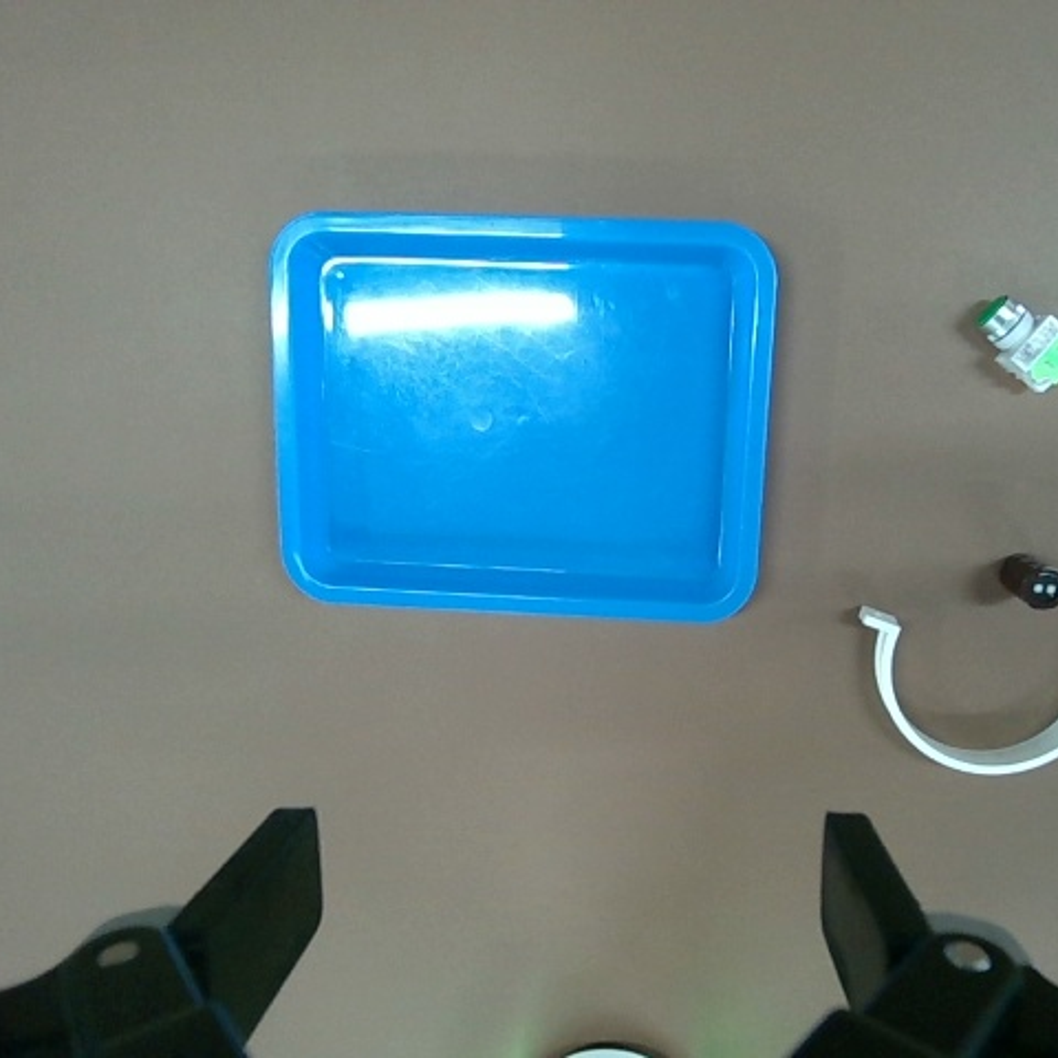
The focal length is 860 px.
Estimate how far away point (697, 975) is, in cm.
67.7
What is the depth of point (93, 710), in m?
0.659
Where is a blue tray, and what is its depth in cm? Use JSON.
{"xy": [521, 402], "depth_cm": 59.5}
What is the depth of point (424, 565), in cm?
62.1
